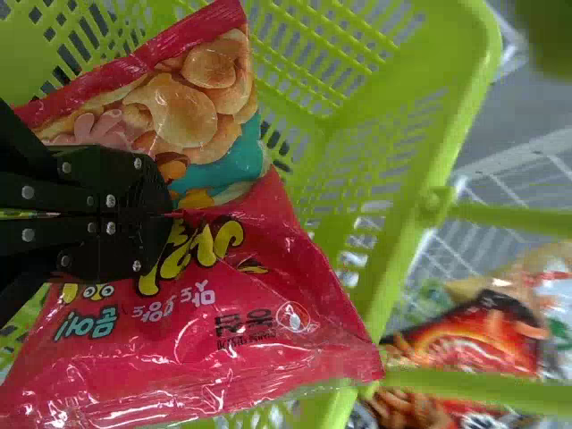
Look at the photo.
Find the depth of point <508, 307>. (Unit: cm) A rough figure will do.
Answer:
35
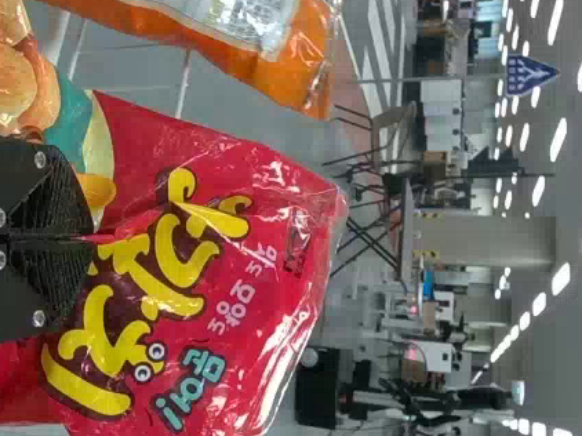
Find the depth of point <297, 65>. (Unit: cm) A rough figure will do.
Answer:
27
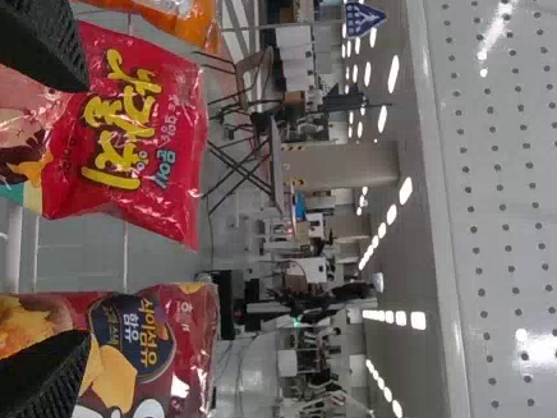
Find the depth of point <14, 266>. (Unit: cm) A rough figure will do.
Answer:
41
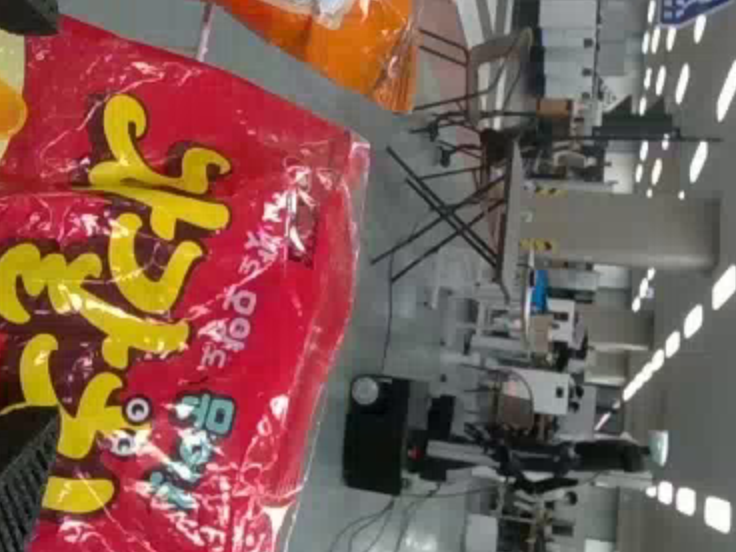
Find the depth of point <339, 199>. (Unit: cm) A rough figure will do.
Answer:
27
